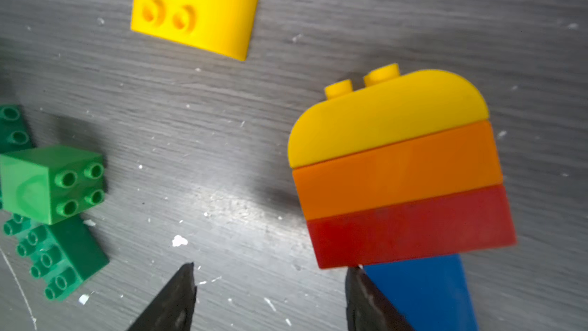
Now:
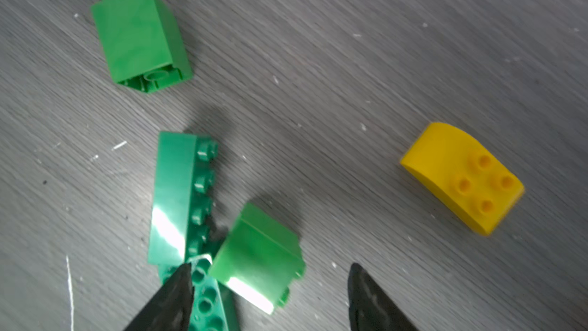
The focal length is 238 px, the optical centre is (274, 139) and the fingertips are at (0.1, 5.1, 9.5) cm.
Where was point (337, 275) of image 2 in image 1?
[147, 175]
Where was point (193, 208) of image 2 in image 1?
out of view
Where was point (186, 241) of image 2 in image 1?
out of view
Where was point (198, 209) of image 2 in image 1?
out of view
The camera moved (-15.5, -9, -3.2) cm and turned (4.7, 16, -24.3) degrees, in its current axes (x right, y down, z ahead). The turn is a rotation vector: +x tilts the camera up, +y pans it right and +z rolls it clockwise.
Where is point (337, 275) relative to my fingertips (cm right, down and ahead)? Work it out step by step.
Same point in image 1: (147, 175)
Lens distortion: small
With the camera's turn undone = (147, 175) rotated by (-4.7, -16, 24.3) degrees = (34, 120)
Disparity in x = 34 - 337 = -303 px
Pixels from centre = 34 - 274 = -240 px
Depth = (focal length * move right - pixels from centre * move ahead) / disparity = (238 * (-15.5) - (-240) * (-3.2)) / (-303) = (-3689 - 768) / (-303) = -4457 / (-303) = 14.7 cm
Right of the camera ≈ 3.9 cm
Down from the camera ≈ 7.9 cm
From the fingertips = (right, down, depth) - fingertips = (3.9, 7.9, 14.7) - (0.1, 5.1, 9.5) = (3.8, 2.8, 5.2) cm
If I closed now, would that point be between the fingertips? no
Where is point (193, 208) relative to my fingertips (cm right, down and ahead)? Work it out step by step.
Same point in image 1: out of view, so can't triangulate
Estimated depth ≈ 12.1 cm
Right of the camera ≈ -4.1 cm
Down from the camera ≈ 3.3 cm
From the fingertips = (right, down, depth) - fingertips = (-4.1, 3.3, 12.1) - (0.1, 5.1, 9.5) = (-4.2, -1.8, 2.6) cm
If I closed now, would that point be between the fingertips? no
